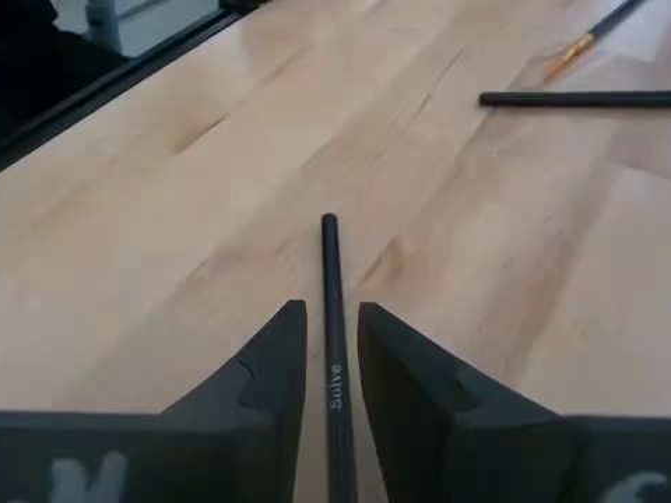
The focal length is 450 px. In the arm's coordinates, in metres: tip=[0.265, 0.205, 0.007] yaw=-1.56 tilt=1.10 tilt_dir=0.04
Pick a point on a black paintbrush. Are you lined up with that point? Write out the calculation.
Black paintbrush: at (330, 302)
Spot straight below the gripper: (337, 360)
Offset right in the picture ≈ -0.001 m
Offset up in the picture ≈ 0.018 m
Picture right, in the arm's axes = (cos(yaw), sin(yaw)) = (cos(-1.56), sin(-1.56)) = (0.011, -1.000)
Picture up, in the arm's axes = (-sin(yaw), cos(yaw)) = (1.000, 0.011)
Move = offset right * picture right + offset up * picture up = -0.001 * (0.011, -1.000) + 0.018 * (1.000, 0.011) = (0.018, 0.001) m
Target = tip + move = (0.265, 0.205) + (0.018, 0.001) = (0.283, 0.206) m
Distance to move = sqrt(0.018^2 + 0.001^2) = 0.018 m
Lined up (within 0.02 m)? 0.018 < 0.02, so yes
